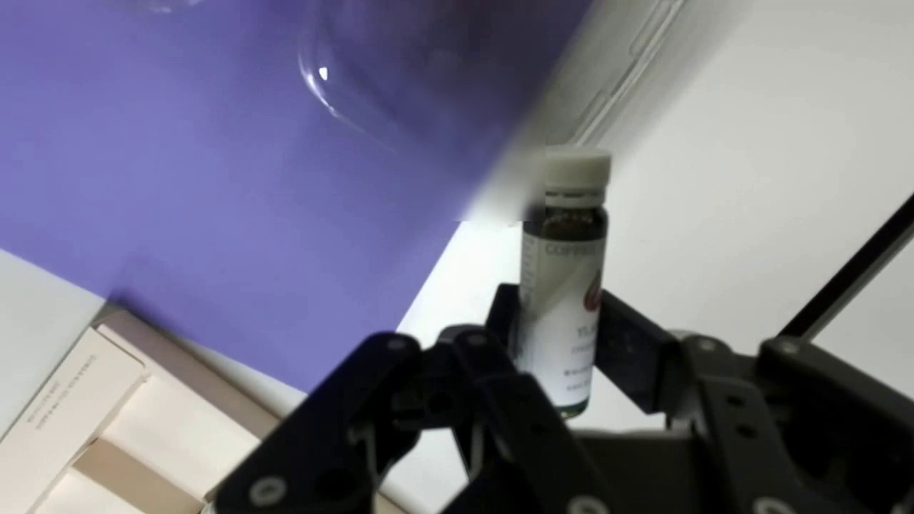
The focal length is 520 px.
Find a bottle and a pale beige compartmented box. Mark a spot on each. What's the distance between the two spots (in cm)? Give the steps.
Bottle: at (563, 250), depth ≈ 14.3 cm
Pale beige compartmented box: at (134, 430), depth ≈ 31.8 cm
Offset across the image ≈ 24.9 cm
Depth offset = 31.8 − 14.3 = 17.5 cm
Straight-line distance = √(offset across the image² + depth offset²) = √(24.9² + 17.5²) = 30.4 cm
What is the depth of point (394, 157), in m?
0.266
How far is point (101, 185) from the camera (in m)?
0.270
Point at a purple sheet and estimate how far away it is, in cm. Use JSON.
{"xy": [252, 216], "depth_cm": 27.6}
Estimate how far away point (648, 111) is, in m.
0.261
